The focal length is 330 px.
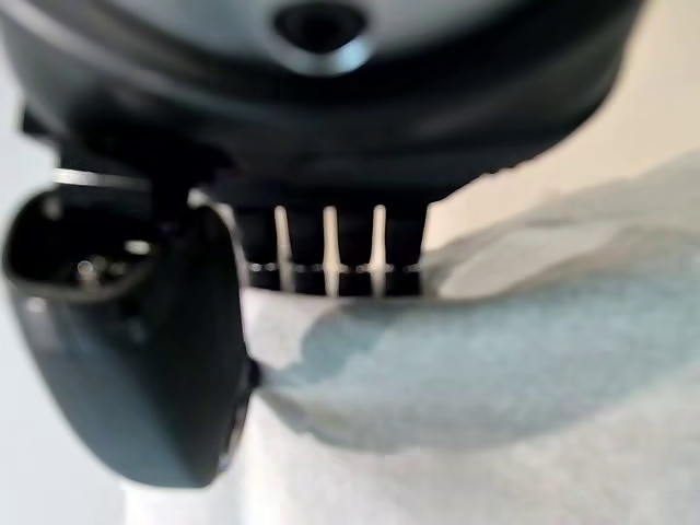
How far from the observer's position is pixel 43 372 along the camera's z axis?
6.2cm

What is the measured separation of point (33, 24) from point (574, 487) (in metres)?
0.17

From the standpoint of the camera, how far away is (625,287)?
110 millimetres

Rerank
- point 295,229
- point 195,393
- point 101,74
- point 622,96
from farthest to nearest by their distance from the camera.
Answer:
point 622,96 > point 295,229 > point 195,393 > point 101,74

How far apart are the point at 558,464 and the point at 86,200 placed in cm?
15.2

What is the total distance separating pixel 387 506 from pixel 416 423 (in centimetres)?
3.2

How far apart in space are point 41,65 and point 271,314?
3.58 inches

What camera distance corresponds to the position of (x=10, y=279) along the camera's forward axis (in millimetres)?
54

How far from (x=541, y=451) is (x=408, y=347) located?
6.0 cm

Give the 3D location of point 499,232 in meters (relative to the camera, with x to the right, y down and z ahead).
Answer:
(0.074, -0.020, 0.163)

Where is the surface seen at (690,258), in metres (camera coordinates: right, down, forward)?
(0.117, -0.005, 0.112)

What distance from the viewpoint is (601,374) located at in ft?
0.36

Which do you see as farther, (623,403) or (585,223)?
(585,223)

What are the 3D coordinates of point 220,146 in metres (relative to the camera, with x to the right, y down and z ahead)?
(-0.022, -0.022, 0.056)

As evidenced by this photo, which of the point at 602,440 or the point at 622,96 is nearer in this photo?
the point at 602,440

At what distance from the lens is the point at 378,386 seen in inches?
4.65

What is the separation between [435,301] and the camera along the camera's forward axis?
0.12 m

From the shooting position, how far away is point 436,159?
0.207 ft

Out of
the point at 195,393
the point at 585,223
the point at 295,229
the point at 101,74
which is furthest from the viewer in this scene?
the point at 585,223

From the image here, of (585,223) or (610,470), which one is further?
(585,223)

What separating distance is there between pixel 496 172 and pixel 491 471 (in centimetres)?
10.7

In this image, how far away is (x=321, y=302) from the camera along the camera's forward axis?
4.76 inches

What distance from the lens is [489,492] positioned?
117 mm
